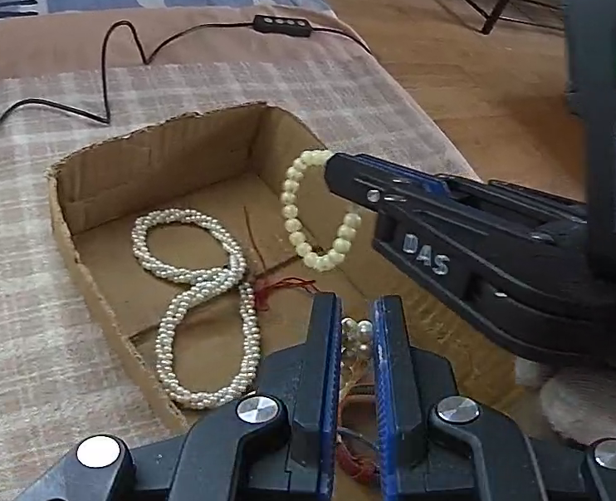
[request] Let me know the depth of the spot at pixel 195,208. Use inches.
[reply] roughly 13.3 inches
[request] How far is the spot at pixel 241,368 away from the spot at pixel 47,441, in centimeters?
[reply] roughly 11.6 centimeters
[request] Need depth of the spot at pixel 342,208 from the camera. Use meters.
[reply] roughly 0.329 meters
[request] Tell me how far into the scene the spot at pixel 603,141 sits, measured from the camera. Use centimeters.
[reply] roughly 11.1 centimeters
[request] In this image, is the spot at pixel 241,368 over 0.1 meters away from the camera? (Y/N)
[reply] Y
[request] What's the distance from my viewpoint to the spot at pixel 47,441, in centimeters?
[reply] roughly 22.5 centimeters
